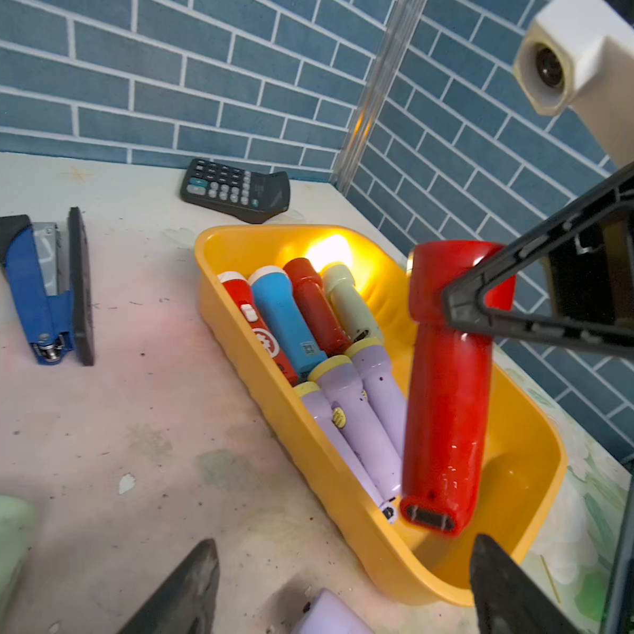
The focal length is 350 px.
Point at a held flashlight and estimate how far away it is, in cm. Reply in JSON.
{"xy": [447, 395], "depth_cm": 14.9}
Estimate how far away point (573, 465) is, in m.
0.457
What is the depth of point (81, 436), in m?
0.238
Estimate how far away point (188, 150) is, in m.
0.539
